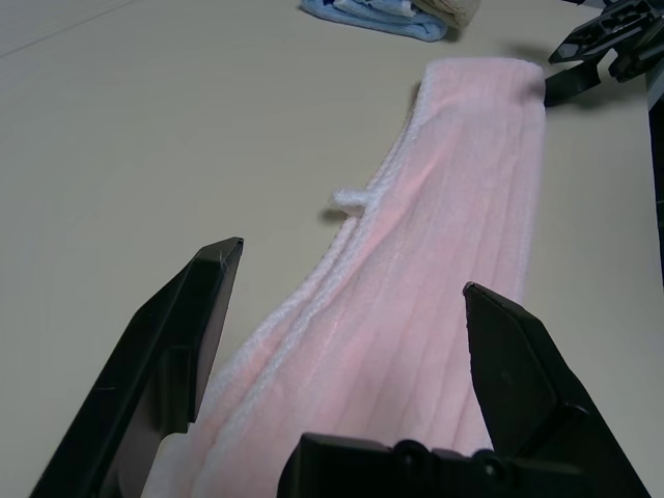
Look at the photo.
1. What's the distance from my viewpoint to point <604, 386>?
Around 22.0 centimeters.
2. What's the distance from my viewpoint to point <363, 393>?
Around 21.7 centimeters.
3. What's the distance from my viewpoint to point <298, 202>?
Around 31.0 centimeters.
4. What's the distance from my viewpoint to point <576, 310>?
Around 25.0 centimeters.
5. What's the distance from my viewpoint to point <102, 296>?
Around 26.7 centimeters.
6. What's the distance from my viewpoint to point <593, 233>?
Around 28.6 centimeters.
